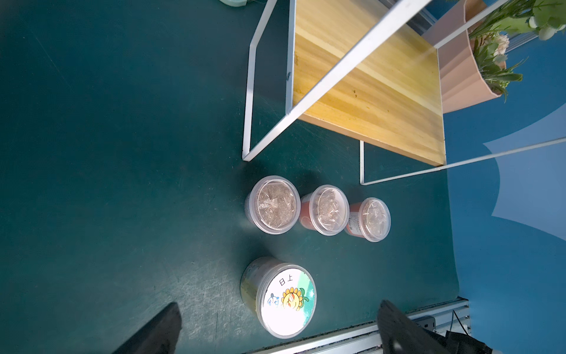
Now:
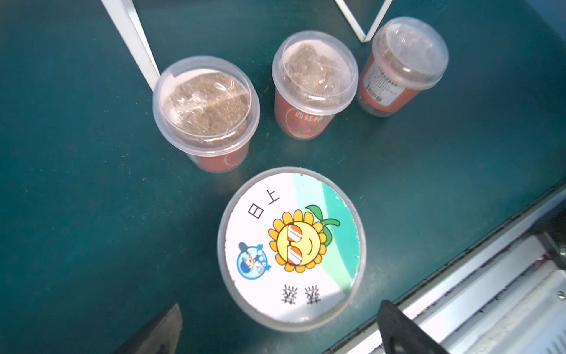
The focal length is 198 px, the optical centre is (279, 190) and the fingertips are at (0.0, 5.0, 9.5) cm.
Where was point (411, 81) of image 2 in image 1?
[366, 235]
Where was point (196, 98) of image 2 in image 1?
[274, 202]
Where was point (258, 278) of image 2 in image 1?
[272, 309]
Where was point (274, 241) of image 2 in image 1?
[283, 298]
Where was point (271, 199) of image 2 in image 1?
[289, 279]
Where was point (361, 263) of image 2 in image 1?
[308, 320]
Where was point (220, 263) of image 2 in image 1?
[260, 297]
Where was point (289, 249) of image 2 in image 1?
[287, 303]
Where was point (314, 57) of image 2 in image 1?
[333, 200]
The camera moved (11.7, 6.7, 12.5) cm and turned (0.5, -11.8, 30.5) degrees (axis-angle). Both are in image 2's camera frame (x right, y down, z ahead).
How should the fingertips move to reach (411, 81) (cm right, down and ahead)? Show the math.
In image 1: (366, 235)
Lens distortion: small, but non-square pixels can throw off triangulation
Depth by eye: about 19.5 cm
Right of the camera: about 13.0 cm
Down from the camera: about -10.1 cm
From the fingertips = (right, down, depth) - fingertips = (13.0, -10.1, 19.5) - (0.0, 5.0, 9.5) = (13.0, -15.1, 10.0) cm
Would closing now pinch that exact spot? no
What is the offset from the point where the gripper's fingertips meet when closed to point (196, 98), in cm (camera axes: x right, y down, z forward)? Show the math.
In image 1: (274, 202)
Lens distortion: small
Corrected for the turn = (274, 202) rotated by (-0.5, 11.8, -30.5) degrees = (321, 194)
Shift in x = 321 - 196 = 125 px
Pixels from centre = 321 - 279 = 42 px
Depth = (focal length * move right - pixels from centre * move ahead) / shift = (198 * 11.7 - 42 * 12.5) / 125 = (2316.6 - 525) / 125 = 1791.6 / 125 = 14.3 cm
Right of the camera: about -6.0 cm
Down from the camera: about -6.3 cm
From the fingertips = (right, down, depth) - fingertips = (-6.0, -6.3, 14.3) - (0.0, 5.0, 9.5) = (-6.0, -11.3, 4.8) cm
Would closing now pinch that exact spot? no
